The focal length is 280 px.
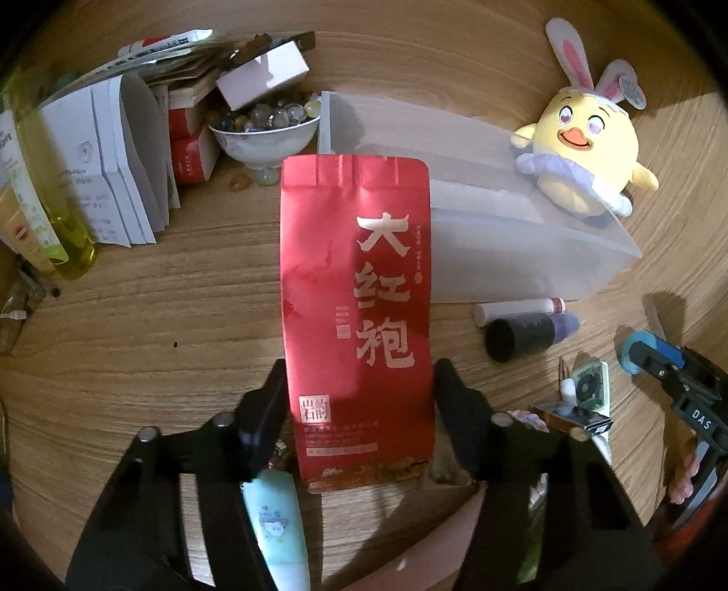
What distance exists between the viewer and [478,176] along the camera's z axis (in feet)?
0.869

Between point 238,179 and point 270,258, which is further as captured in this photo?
point 238,179

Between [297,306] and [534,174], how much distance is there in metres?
0.317

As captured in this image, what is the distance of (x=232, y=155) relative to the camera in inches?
8.03

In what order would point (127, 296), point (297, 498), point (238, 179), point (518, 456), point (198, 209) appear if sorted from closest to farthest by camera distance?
1. point (518, 456)
2. point (297, 498)
3. point (127, 296)
4. point (198, 209)
5. point (238, 179)

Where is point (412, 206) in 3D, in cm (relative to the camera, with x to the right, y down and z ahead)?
(1.8, -3.1, 9.6)

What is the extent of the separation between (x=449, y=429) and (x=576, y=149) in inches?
13.27

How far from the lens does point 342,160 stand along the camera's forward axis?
0.091 meters

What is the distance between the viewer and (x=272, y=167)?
0.222 m

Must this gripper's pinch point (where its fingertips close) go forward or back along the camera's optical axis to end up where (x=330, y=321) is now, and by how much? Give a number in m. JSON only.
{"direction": "back", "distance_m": 0.035}

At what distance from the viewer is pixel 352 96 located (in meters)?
0.187

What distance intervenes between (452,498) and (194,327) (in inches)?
6.60

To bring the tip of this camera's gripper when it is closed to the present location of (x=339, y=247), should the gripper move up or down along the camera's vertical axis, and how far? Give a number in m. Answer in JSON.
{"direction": "up", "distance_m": 0.051}

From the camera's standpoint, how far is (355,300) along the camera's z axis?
0.097 metres

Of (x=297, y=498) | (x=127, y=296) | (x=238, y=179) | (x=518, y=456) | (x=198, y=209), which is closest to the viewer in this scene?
(x=518, y=456)

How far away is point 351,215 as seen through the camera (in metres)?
0.094

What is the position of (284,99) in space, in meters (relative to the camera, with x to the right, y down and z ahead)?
(-0.072, -0.176, 0.201)

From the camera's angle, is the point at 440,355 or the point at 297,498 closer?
the point at 297,498

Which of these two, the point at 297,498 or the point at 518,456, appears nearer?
the point at 518,456

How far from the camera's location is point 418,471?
0.100 meters

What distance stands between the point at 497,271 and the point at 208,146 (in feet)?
0.806

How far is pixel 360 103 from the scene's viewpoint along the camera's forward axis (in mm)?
193

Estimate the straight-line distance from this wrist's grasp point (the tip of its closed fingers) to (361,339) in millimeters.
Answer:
38

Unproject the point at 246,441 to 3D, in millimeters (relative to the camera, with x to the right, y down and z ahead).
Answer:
(-34, 43, 68)

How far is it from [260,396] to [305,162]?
0.273ft

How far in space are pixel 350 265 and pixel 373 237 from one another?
0.013m

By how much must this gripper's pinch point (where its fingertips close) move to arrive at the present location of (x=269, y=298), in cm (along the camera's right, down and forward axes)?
(-5.6, -3.2, 2.8)
